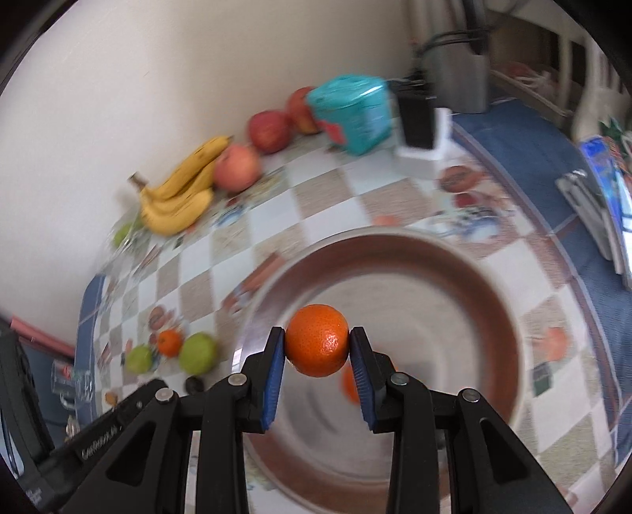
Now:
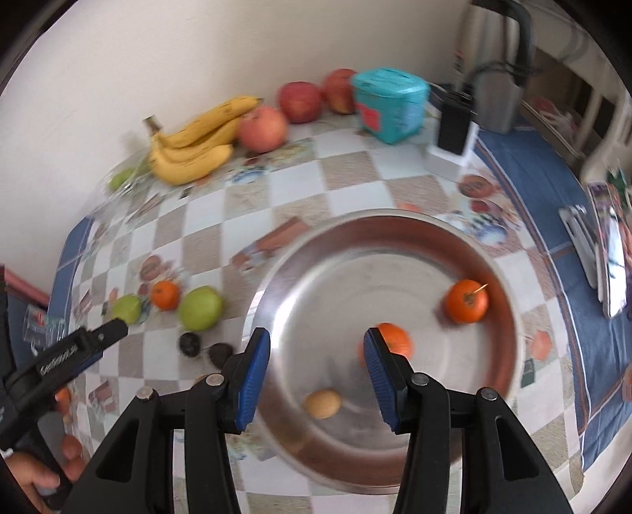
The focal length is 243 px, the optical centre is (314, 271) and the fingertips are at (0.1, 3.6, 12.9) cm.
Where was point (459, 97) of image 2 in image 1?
[411, 86]
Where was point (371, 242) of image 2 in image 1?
[347, 266]
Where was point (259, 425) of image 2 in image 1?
[258, 461]
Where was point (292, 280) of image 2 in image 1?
[274, 318]
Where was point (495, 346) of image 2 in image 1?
[496, 357]
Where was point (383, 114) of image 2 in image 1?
[345, 126]
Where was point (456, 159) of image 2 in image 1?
[428, 154]
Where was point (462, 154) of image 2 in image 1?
[434, 146]
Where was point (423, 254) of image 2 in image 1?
[403, 268]
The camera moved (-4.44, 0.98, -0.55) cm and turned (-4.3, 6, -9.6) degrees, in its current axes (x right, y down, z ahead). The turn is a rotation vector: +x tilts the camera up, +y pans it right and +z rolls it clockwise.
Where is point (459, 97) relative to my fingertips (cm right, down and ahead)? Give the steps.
Match in image 1: (411, 86)
Lens distortion: too large to triangulate
Depth by eye ≈ 16.2 cm
Right of the camera ≈ 14.4 cm
Down from the camera ≈ -17.3 cm
From the fingertips = (right, down, depth) − fingertips = (14.4, -17.3, 16.2) − (0.1, 3.6, 12.9) = (14.3, -20.9, 3.3) cm
Between the fingers? no
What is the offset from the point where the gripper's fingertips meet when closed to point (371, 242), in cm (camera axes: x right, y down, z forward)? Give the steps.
Match in image 1: (347, 266)
Lens distortion: small
Without the rotation = (347, 266) rotated by (4.3, -6, 9.6) degrees = (323, 251)
Disparity in x = 323 − 371 = -48 px
Pixels from centre = 323 − 314 = 9 px
Depth = (focal length × move right − pixels from centre × move ahead) ÷ disparity = (243 × (-4.44) − 9 × (-0.55)) ÷ (-48) = (-1078.92 − (-4.95)) ÷ (-48) = -1073.97 ÷ (-48) = 22.4 cm
Right of the camera = (x − centre x) × depth ÷ focal length = (371 − 314) × 22.4 ÷ 243 = 5.3 cm
Down from the camera = (y − centre y) × depth ÷ focal length = (242 − 271) × 22.4 ÷ 243 = -2.7 cm
From the fingertips = (right, down, depth) − fingertips = (5.3, -2.7, 22.4) − (0.1, 3.6, 12.9) = (5.2, -6.3, 9.5) cm
Between the fingers? no
